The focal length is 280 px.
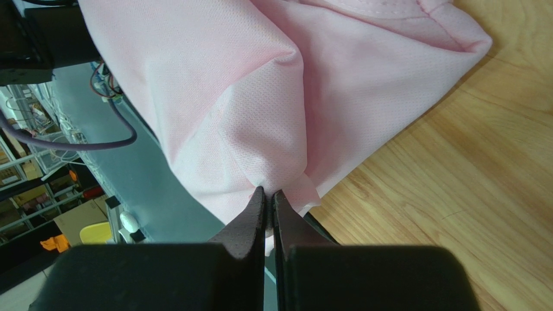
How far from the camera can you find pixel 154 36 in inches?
7.40

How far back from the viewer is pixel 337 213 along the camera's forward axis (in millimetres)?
213

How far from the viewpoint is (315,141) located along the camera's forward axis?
0.17 m

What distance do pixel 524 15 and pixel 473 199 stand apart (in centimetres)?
8.6

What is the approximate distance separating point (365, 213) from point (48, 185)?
5.15 metres

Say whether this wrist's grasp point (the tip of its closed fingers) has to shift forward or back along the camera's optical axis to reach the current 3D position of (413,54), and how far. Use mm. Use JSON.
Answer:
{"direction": "back", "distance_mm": 27}

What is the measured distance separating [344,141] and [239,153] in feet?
0.21

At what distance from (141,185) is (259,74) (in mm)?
453

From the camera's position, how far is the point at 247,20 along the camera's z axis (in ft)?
0.48

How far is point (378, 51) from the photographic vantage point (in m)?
0.13

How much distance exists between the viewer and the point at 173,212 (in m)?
0.46

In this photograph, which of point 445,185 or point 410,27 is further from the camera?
point 445,185

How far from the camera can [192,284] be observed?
0.099 feet

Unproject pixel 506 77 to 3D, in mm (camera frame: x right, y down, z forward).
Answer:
(97, -32, 115)

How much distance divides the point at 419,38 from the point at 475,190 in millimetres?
82

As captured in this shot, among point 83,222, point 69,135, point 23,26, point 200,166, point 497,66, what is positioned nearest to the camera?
point 497,66

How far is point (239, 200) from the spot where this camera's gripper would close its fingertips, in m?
0.05

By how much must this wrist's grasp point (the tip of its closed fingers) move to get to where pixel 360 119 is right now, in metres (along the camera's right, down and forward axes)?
(0.049, -0.036, 0.005)

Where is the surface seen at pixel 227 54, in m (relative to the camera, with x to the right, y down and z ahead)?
(-0.026, -0.058, 0.161)

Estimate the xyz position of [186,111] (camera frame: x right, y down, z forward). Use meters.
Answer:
(-0.061, -0.030, 0.196)

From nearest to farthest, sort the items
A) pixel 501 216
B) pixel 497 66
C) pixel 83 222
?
1. pixel 497 66
2. pixel 501 216
3. pixel 83 222

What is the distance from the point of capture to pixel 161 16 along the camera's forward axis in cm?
17.8

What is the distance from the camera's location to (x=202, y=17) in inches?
6.30

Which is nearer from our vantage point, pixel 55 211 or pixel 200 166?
pixel 200 166

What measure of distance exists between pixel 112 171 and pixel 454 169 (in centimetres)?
64.4

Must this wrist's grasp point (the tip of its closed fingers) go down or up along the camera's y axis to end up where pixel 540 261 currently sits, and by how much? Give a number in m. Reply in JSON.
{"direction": "down", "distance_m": 0.035}

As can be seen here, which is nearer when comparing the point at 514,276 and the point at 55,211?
the point at 514,276
